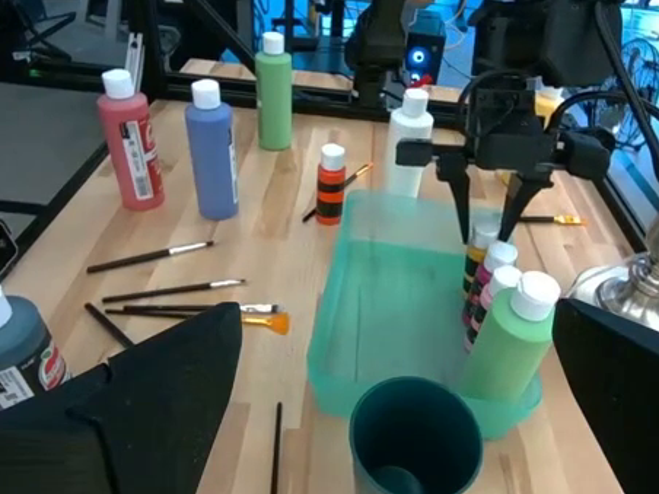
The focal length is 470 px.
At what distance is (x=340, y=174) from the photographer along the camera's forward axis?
0.55 metres

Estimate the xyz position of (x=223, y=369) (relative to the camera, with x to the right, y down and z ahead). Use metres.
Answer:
(-0.021, 0.024, 0.095)

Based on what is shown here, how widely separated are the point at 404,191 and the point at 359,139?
0.21 meters

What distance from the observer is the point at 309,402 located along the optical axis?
413 mm

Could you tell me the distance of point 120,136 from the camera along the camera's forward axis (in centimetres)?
52.4

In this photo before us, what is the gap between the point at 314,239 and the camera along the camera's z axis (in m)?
0.57

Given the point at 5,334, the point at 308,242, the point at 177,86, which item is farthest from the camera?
the point at 177,86

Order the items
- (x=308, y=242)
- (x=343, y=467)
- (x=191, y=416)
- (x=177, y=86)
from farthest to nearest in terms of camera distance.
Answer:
(x=177, y=86) > (x=308, y=242) > (x=343, y=467) > (x=191, y=416)

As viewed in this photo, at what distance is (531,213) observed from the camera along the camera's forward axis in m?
0.64

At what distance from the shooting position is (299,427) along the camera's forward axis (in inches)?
15.58

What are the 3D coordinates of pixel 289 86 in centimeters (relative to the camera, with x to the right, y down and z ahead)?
(-5.5, -22.5, 66.4)

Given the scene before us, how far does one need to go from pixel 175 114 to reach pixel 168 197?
231 mm

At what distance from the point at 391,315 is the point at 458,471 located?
0.21 m

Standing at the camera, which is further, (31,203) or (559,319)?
(31,203)

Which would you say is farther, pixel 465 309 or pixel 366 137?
pixel 366 137

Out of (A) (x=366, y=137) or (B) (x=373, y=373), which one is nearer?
(B) (x=373, y=373)

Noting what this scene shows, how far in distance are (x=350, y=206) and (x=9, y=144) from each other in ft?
7.65

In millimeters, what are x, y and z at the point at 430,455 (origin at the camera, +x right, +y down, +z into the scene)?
(74, 152, 339)

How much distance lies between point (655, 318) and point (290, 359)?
1.174ft

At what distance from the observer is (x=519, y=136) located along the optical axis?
34.3cm

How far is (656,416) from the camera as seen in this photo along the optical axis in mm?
71

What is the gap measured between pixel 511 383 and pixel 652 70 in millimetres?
2735

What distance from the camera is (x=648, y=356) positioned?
73mm
